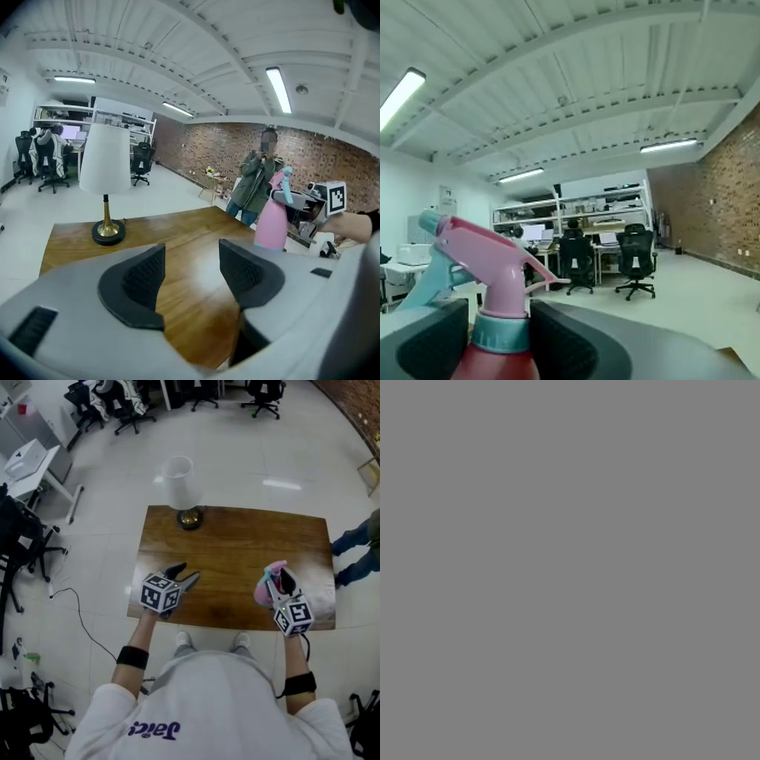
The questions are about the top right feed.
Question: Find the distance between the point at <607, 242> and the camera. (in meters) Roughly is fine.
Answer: Roughly 3.4m.

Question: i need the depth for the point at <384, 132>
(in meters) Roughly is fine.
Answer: Estimated at 1.7m.

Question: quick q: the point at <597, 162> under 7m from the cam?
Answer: Yes.

